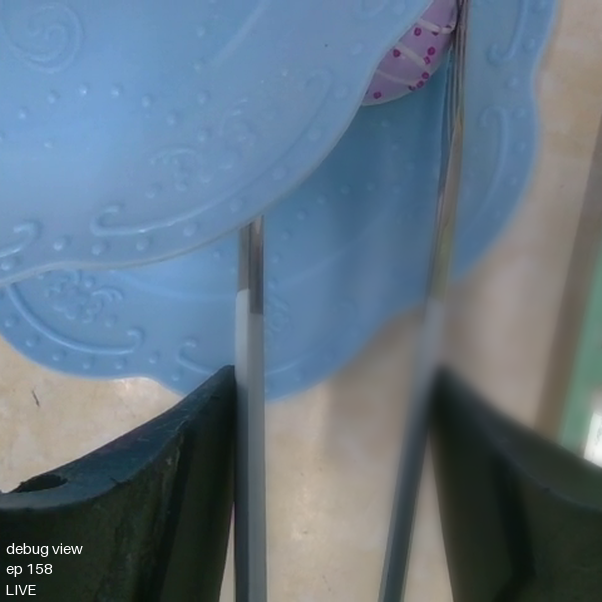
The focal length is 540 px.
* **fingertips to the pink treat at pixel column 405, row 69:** 0.099 metres.
